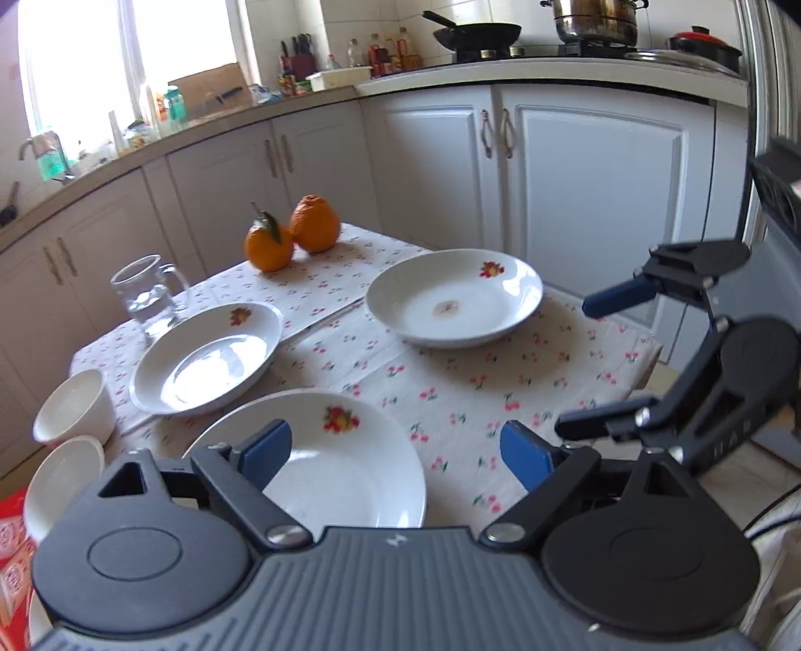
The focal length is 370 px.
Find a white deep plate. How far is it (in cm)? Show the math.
Position in the image: (460, 297)
Edge pixels: (366, 298), (541, 298)
Size in the image = 541 − 366 = 175 px
Real size ≈ 17.7 cm
Depth = focal length × real size ÷ size in the image = 370 × 17.7 ÷ 175 = 37.4 cm
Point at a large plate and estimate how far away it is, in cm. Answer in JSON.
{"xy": [215, 353], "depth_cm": 39.6}
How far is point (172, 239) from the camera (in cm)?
104.5
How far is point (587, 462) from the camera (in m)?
0.08
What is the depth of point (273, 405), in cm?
27.7
